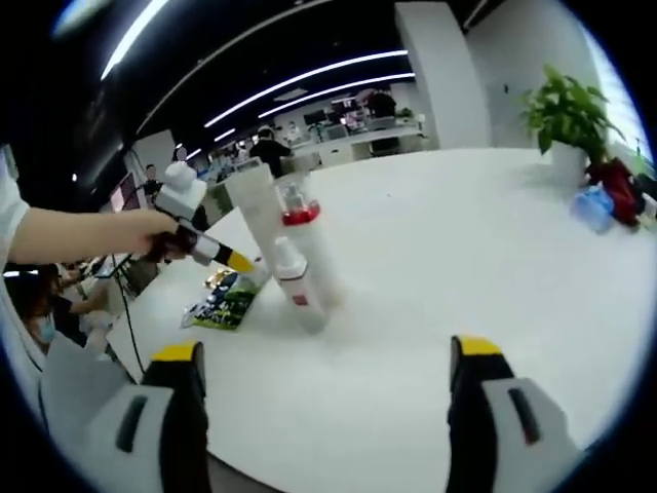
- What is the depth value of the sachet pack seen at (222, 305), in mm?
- 324 millimeters
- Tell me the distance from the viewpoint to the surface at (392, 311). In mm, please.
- 232 millimeters
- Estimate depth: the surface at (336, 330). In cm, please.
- 23.4 centimeters
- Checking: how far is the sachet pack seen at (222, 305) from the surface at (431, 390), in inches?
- 12.9 inches
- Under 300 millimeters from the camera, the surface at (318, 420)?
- yep
